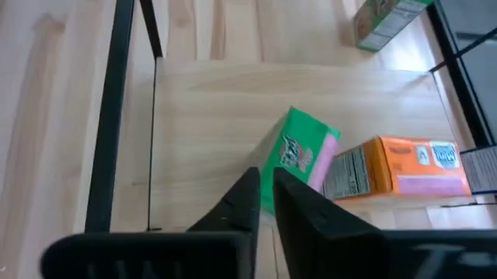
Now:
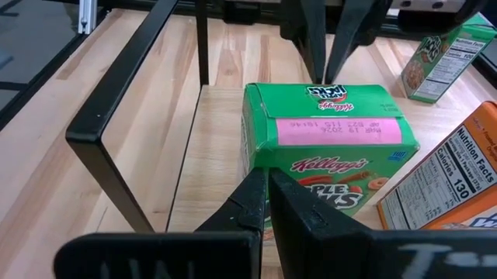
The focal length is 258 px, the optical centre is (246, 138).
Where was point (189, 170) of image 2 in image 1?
[159, 155]
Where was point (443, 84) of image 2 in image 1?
[386, 37]
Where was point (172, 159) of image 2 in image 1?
[140, 134]
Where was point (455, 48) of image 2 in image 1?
[400, 8]
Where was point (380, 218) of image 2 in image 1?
hidden
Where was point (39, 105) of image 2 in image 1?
out of view
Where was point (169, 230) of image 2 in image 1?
[152, 210]
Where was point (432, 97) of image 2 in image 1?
[376, 47]
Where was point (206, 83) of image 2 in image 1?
[160, 55]
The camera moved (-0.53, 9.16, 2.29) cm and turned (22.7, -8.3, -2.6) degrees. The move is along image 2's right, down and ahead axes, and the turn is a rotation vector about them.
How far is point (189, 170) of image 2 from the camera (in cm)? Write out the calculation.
Match in image 1: (159, 155)
Lens distortion: small
With the camera's turn undone = (159, 155) rotated by (-22.7, 8.3, 2.6) degrees = (189, 260)
Disparity in y = 260 − 170 = 90 px
Pixels from centre = 260 − 138 = 122 px
Depth = (focal length × move down − pixels from centre × move ahead) / disparity = (258 × 9.16 − 122 × 2.29) / 90 = (2363.28 − 279.38) / 90 = 2083.9 / 90 = 23.2 cm
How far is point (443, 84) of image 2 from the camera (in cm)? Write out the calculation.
Match in image 1: (386, 37)
Lens distortion: small
With the camera's turn undone = (386, 37) rotated by (-22.7, 8.3, 2.6) degrees = (429, 147)
Disparity in y = 147 − 84 = 63 px
Pixels from centre = 147 − 138 = 9 px
Depth = (focal length × move down − pixels from centre × move ahead) / disparity = (258 × 9.16 − 9 × 2.29) / 63 = (2363.28 − 20.61) / 63 = 2342.67 / 63 = 37.2 cm
